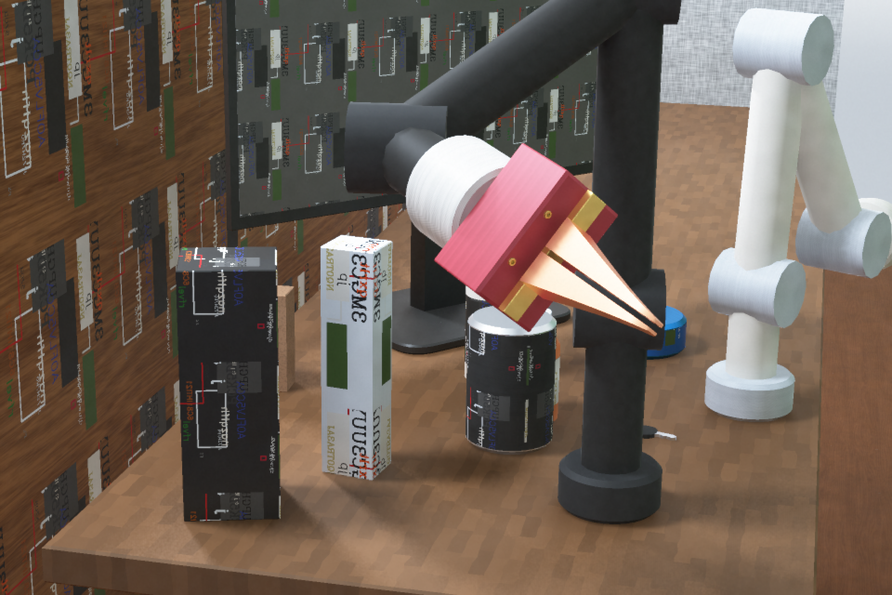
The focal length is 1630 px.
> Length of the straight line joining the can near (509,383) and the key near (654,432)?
0.15 meters
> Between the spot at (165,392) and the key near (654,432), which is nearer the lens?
The key near (654,432)
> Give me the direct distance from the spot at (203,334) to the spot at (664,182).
1.28 meters
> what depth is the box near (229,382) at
1.19 meters
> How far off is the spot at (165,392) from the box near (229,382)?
0.65 meters
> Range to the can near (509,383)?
1.33 meters
